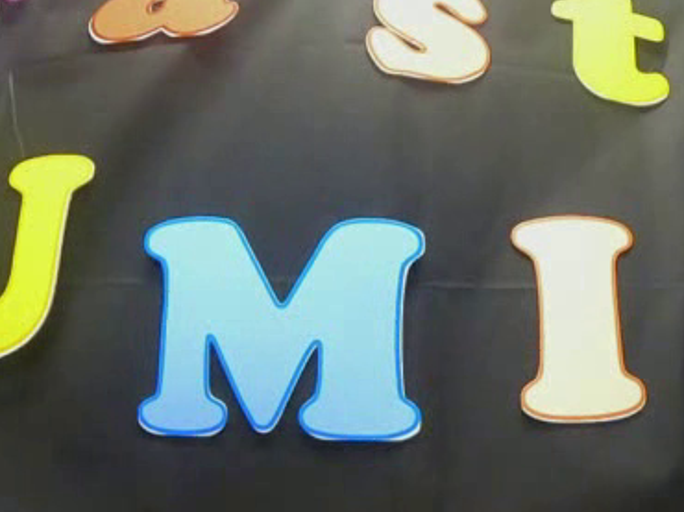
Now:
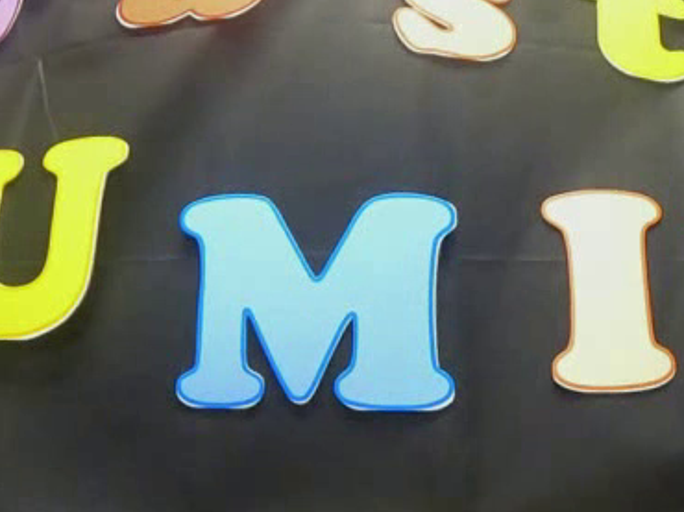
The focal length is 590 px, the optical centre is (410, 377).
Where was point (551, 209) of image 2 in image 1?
[522, 236]
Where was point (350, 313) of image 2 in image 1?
[315, 340]
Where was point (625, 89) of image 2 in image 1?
[599, 113]
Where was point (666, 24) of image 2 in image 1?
[642, 47]
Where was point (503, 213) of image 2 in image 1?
[473, 239]
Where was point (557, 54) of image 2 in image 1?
[531, 77]
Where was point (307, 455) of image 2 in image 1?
[271, 484]
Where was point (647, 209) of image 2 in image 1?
[619, 236]
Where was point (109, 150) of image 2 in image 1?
[76, 169]
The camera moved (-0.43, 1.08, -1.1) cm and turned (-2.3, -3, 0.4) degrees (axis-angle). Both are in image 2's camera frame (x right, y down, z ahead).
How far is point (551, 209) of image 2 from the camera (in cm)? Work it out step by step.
Same point in image 1: (522, 236)
Lens distortion: too large to triangulate
Depth by eye: about 72.5 cm
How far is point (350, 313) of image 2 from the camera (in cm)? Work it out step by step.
Same point in image 1: (315, 340)
Lens distortion: too large to triangulate
Depth by eye: about 69.6 cm
